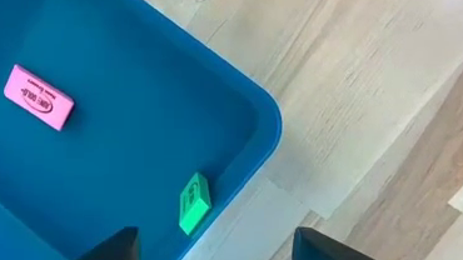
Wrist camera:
Width of the pink eraser at pixel (43,100) please. In mm, please.
Answer: My estimate is 21 millimetres.
In three-dimensional space, how far apart are the green eraser at pixel (197,203) and the pink eraser at pixel (43,100) in mm?
Answer: Estimated: 123 millimetres.
Which is more close to camera, the green eraser at pixel (197,203) or the blue bin at pixel (4,191)?
Answer: The green eraser is closer to the camera.
